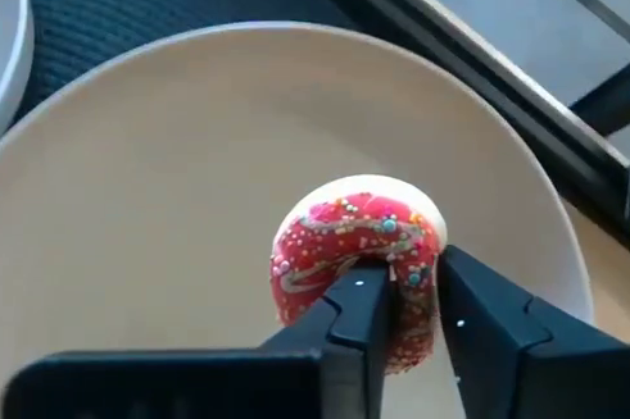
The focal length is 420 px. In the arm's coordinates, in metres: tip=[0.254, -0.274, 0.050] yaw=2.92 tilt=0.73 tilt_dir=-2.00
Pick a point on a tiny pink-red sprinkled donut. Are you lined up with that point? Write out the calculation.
Tiny pink-red sprinkled donut: at (361, 259)
Where the gripper would land if lowered vertically: (418, 260)
Gap right in the image ≈ -0.017 m
Gap up in the image ≈ -0.003 m
Image right, in the arm's axes = (cos(yaw), sin(yaw)) = (cos(2.92), sin(2.92)) = (-0.976, 0.220)
Image up, in the arm's axes = (-sin(yaw), cos(yaw)) = (-0.220, -0.976)
Move = gap right × image right + gap up × image up = -0.017 × (-0.976, 0.220) + (-0.003) × (-0.220, -0.976) = (0.017, -0.001) m
New position = tip + move = (0.254, -0.274) + (0.017, -0.001) = (0.271, -0.275) m
Length of the move = √(0.017² + (-0.001)²) = 0.017 m
Lined up (within 0.02 m)? 0.017 < 0.02, so yes
